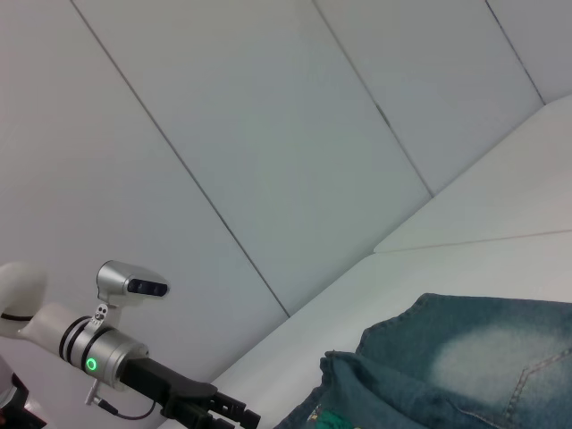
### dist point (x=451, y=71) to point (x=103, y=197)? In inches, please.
About 29.1 inches, straight-line.

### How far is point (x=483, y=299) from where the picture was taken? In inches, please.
The camera is 22.5 inches from point (x=483, y=299).

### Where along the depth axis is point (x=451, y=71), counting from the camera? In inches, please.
44.6 inches, roughly.

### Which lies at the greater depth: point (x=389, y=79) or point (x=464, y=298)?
Probably point (x=389, y=79).

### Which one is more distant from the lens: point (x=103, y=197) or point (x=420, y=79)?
Point (x=420, y=79) is further away.

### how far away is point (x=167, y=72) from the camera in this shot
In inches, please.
I'd estimate 36.2 inches.

